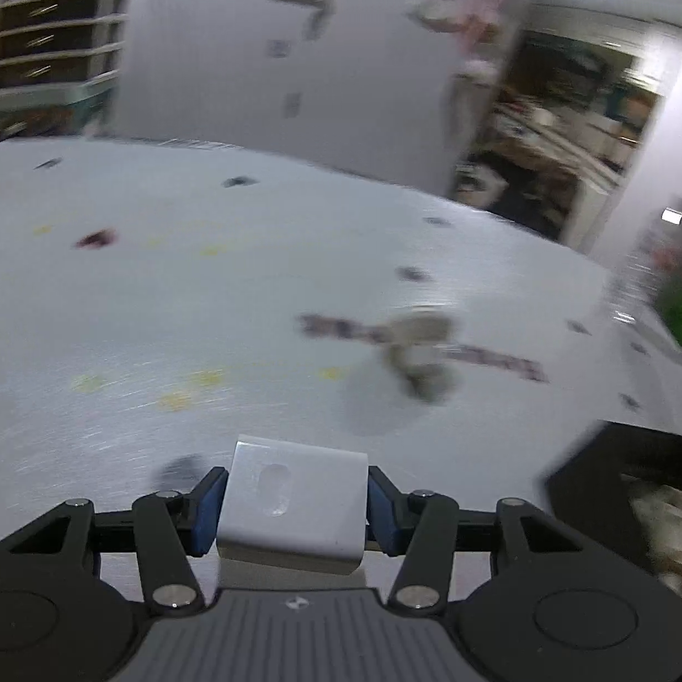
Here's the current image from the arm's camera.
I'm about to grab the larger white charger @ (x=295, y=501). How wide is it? 4.4cm
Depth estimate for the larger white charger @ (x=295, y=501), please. 12.4cm
